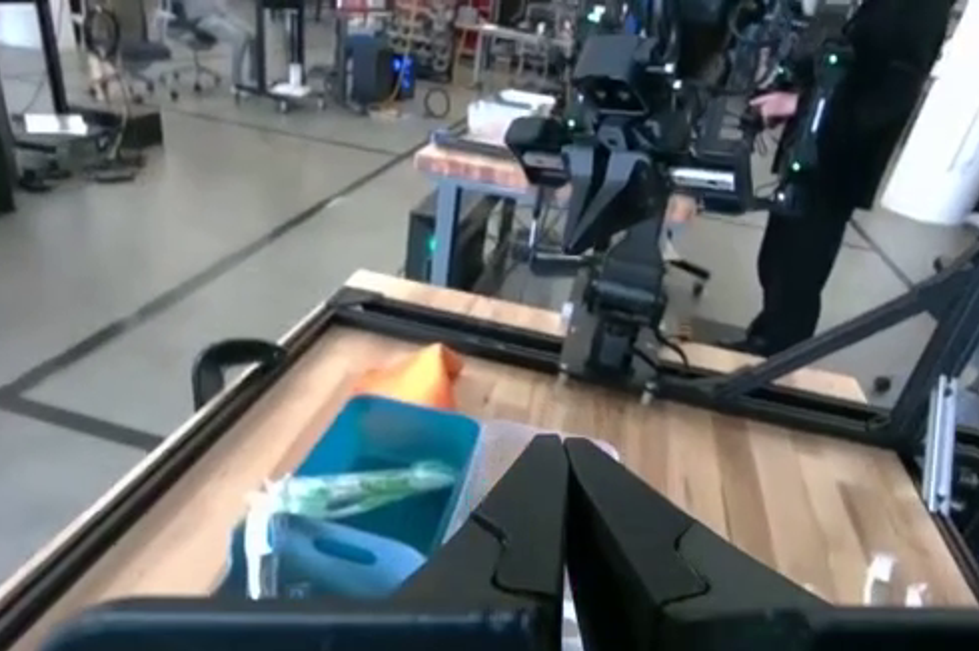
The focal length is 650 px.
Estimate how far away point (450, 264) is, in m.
1.97
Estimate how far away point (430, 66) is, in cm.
536.5
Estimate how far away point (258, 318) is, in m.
2.56
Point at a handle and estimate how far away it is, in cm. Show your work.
Position in the image: (232, 352)
Edges: (193, 384), (263, 342)
Span in the image = sqrt((263 - 193)**2 + (384 - 342)**2) = 82 px
Real span ~ 8.6 cm
Distance = focal length * real span / span in the image = 650 * 8.6 / 82 = 68.2 cm
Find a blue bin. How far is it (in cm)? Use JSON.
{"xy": [384, 436], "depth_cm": 62.7}
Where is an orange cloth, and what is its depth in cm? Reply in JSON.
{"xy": [414, 380], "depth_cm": 66.4}
